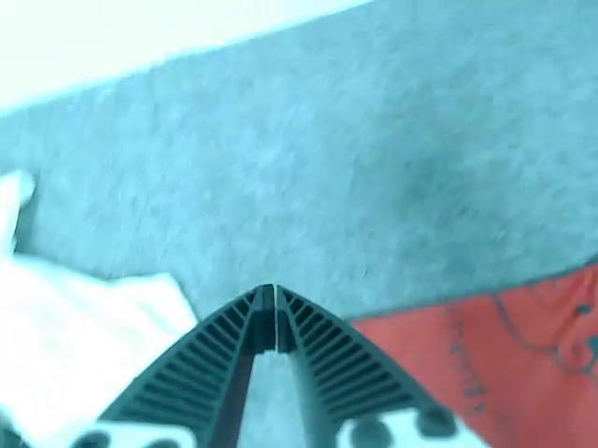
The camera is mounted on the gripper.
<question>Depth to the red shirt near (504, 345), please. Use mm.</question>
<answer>The red shirt near (504, 345) sits about 270 millimetres away.</answer>
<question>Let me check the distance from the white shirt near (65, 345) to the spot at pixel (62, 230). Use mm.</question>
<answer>roughly 101 millimetres</answer>
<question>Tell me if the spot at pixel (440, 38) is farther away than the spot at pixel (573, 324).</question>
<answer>yes</answer>
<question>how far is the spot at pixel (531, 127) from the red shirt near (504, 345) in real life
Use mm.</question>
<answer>They're about 154 millimetres apart.</answer>
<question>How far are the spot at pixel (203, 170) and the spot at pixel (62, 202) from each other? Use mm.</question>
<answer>It's about 128 millimetres.</answer>
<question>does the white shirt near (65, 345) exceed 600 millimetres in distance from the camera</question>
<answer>no</answer>
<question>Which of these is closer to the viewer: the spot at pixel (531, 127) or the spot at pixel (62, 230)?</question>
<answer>the spot at pixel (531, 127)</answer>
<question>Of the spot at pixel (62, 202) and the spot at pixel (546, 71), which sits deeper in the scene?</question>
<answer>I think the spot at pixel (62, 202).</answer>
